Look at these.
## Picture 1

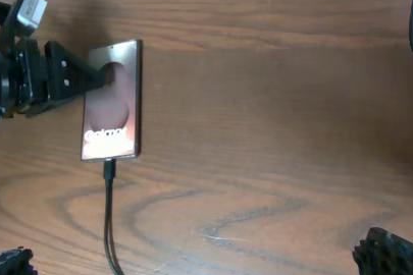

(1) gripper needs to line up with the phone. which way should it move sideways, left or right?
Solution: left
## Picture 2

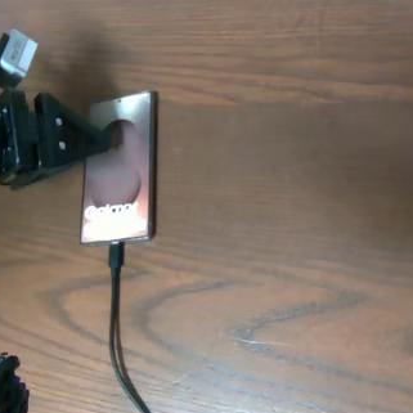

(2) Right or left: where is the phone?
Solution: left
